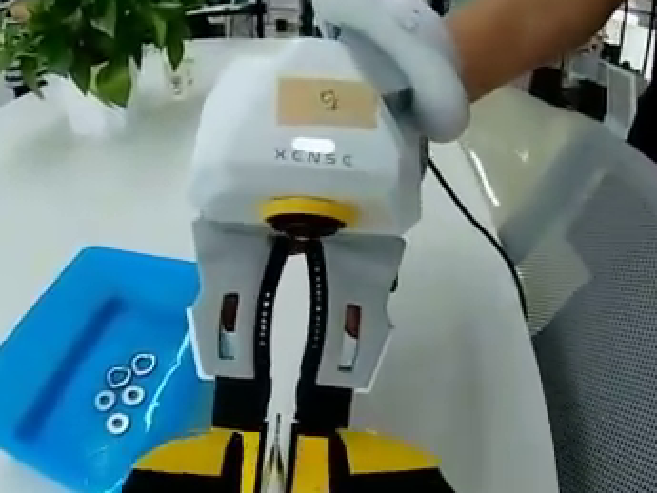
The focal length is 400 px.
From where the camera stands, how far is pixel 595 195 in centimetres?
33.0

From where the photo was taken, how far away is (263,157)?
95 mm

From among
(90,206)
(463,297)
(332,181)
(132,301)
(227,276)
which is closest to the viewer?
(332,181)

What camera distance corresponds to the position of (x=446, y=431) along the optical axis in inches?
9.13

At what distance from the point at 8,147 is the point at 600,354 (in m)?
0.916

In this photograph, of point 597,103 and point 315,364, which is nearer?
point 315,364

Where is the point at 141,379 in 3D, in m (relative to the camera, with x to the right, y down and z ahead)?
(-0.123, 0.090, 0.238)

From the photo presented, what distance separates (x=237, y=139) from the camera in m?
0.095

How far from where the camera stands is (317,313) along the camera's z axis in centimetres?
16.0

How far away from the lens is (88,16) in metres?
0.415

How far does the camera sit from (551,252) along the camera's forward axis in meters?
0.377

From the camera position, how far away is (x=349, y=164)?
9.6 cm

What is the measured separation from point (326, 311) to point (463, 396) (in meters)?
0.155

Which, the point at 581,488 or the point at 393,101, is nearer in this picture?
the point at 393,101

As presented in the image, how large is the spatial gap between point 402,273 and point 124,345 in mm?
240

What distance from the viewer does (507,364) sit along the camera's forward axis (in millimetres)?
278

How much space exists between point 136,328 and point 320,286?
18.6 cm

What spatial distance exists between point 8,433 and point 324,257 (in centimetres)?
22.8

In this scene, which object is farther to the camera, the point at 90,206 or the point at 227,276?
the point at 90,206

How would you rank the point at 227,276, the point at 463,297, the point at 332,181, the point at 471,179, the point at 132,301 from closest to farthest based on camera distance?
the point at 332,181, the point at 227,276, the point at 132,301, the point at 463,297, the point at 471,179

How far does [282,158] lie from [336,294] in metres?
0.077

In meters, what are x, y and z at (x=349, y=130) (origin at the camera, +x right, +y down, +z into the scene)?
(0.006, -0.029, 0.097)

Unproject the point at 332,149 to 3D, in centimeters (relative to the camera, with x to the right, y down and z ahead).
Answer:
(0.1, -2.3, 9.5)
